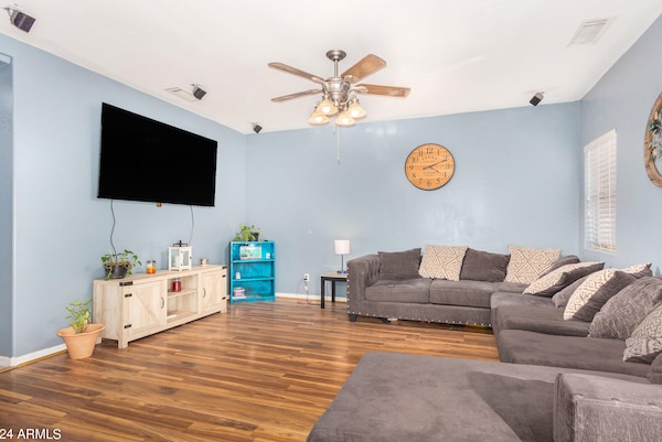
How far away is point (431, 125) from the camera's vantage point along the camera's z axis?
5165 millimetres

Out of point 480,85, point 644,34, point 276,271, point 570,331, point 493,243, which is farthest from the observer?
point 276,271

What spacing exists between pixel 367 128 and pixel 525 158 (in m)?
2.22

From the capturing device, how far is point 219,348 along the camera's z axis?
3478 millimetres

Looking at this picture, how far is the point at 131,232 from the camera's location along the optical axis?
4.14 meters

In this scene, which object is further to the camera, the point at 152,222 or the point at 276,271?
the point at 276,271

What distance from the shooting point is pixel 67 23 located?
114 inches

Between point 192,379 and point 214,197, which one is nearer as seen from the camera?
point 192,379

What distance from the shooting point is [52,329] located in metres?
3.35

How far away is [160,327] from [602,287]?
4076mm

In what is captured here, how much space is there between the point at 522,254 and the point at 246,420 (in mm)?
3745

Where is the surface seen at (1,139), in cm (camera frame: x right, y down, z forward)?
(-278, -69, 310)

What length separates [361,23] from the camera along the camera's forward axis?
2791mm

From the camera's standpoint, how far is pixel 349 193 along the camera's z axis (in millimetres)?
5585

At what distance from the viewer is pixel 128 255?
409 cm

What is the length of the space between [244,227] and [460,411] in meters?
4.92

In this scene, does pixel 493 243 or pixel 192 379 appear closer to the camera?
pixel 192 379

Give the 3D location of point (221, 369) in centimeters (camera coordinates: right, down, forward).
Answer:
(-89, 121, 296)

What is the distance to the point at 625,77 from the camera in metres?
3.22

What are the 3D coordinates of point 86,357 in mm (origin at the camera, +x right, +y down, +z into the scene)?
(-2155, 1208, 3240)

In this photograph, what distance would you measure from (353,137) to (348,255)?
71.6 inches

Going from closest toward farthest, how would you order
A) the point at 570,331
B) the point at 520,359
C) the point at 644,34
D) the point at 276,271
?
the point at 520,359 → the point at 570,331 → the point at 644,34 → the point at 276,271

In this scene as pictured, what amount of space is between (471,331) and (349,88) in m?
2.93
